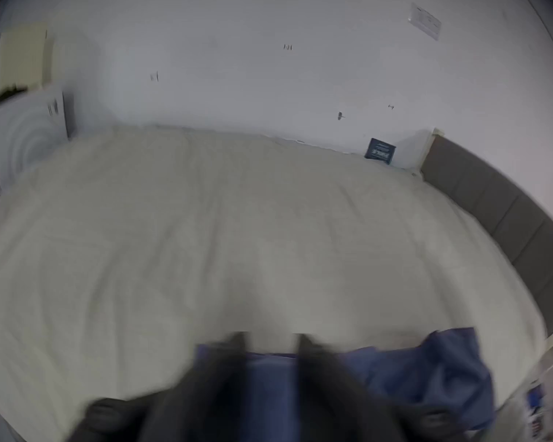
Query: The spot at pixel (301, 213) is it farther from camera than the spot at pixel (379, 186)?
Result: nope
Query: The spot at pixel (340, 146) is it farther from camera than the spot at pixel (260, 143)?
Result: yep
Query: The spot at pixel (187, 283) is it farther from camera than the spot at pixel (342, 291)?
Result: nope
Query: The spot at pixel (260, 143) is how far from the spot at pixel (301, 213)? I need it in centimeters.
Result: approx. 50.1 centimeters
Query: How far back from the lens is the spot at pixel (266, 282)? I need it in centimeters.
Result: approx. 28.3 centimeters
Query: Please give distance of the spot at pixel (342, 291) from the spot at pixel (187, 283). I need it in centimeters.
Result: approx. 22.8 centimeters
